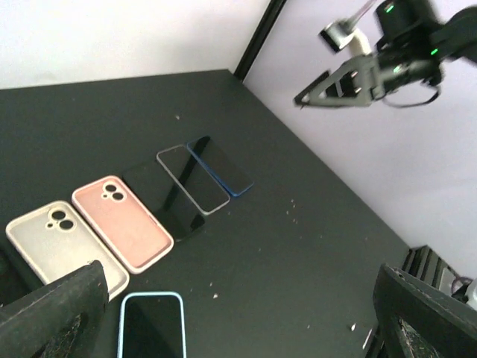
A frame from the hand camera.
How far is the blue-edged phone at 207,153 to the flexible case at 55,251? roughly 329 millimeters
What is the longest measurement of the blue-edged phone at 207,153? roughly 148 millimeters
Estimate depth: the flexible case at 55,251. roughly 357 millimeters
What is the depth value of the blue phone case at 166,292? roughly 382 millimeters
